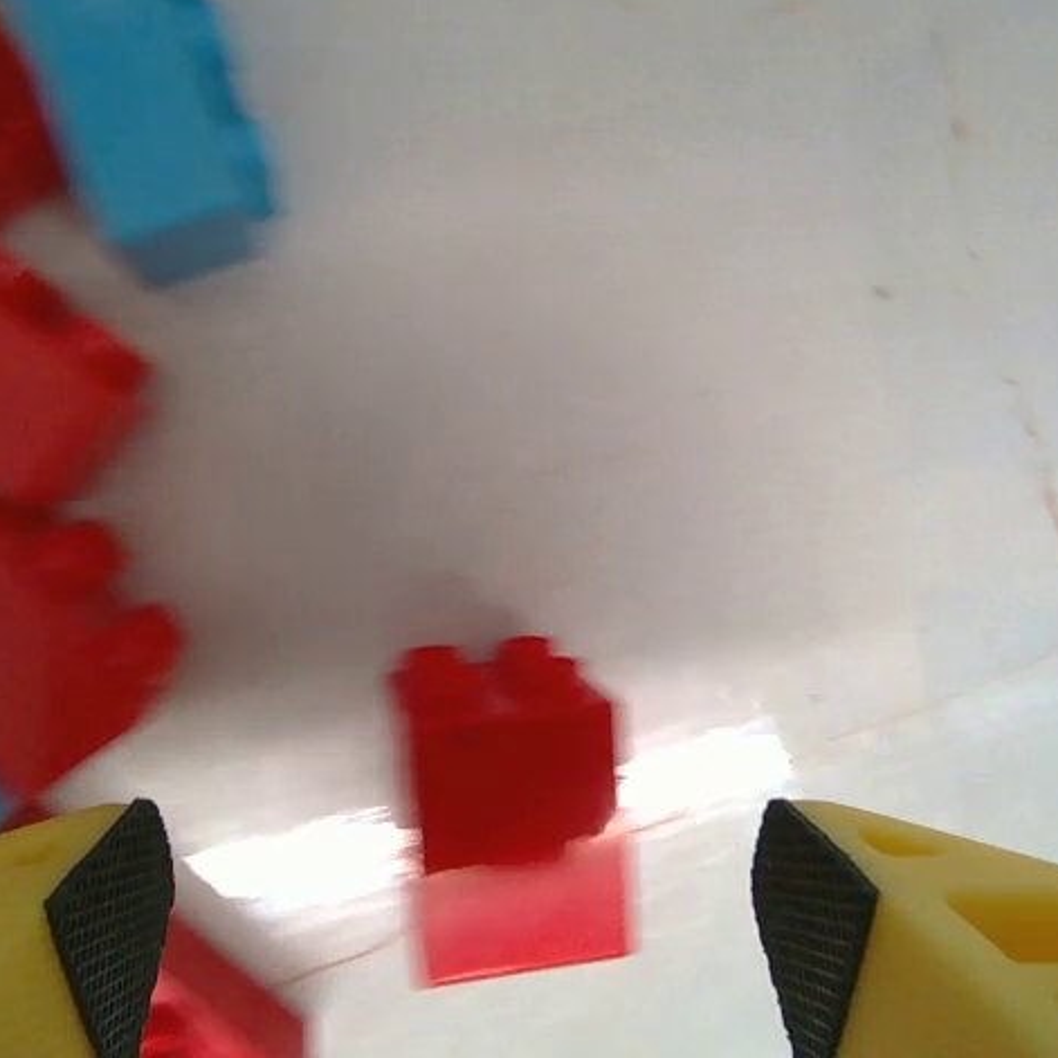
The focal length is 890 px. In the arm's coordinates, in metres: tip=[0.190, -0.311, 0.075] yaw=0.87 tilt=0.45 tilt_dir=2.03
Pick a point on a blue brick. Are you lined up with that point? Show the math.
Blue brick: at (158, 138)
Where the gripper would land: (420, 764)
Gap right in the picture ~ -0.033 m
Gap up in the picture ~ 0.083 m
Picture right, in the arm's axes = (cos(yaw), sin(yaw)) = (cos(0.87), sin(0.87)) = (0.645, 0.764)
Picture up, in the arm's axes = (-sin(yaw), cos(yaw)) = (-0.764, 0.645)
Move = gap right * picture right + gap up * picture up = -0.033 * (0.645, 0.764) + 0.083 * (-0.764, 0.645) = (-0.085, 0.028) m
Goal = tip + move = (0.190, -0.311) + (-0.085, 0.028) = (0.105, -0.283) m
Distance to move = sqrt((-0.085)**2 + 0.028**2) = 0.089 m
Lined up (within 0.02 m)? 0.089 >= 0.02, so no
